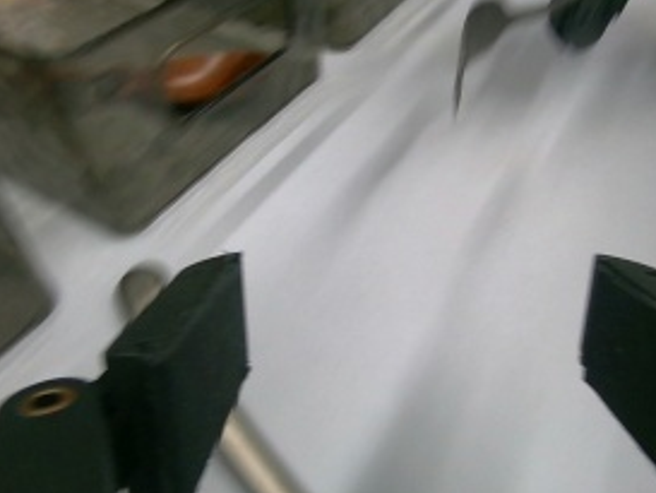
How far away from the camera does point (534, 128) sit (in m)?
0.27

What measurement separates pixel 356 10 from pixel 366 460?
253mm

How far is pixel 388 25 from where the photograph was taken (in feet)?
1.11

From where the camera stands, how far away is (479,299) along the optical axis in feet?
0.63

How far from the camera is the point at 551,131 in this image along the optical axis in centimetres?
26.4

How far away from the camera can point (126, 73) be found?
0.17m

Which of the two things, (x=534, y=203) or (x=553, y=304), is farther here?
(x=534, y=203)

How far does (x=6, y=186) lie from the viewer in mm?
229

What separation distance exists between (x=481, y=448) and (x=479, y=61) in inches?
9.37

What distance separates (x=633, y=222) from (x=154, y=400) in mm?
221

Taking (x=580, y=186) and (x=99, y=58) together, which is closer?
(x=99, y=58)

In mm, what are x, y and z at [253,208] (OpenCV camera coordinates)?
(-31, -16, 223)

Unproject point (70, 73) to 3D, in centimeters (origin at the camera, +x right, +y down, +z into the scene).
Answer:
(-7.5, -5.1, 15.8)

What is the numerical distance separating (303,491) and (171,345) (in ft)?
0.32

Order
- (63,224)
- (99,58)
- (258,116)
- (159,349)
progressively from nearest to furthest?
(159,349)
(99,58)
(63,224)
(258,116)

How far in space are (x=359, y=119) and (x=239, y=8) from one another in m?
0.08

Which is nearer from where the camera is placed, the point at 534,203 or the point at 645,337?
the point at 645,337

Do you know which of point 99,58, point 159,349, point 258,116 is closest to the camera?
point 159,349

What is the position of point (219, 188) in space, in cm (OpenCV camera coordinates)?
(-4.7, -2.5, 23.1)

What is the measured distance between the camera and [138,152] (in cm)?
19.4

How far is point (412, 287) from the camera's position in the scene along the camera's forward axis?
19.5cm

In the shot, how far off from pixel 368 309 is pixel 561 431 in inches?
2.96

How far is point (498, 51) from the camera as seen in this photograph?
0.32 m
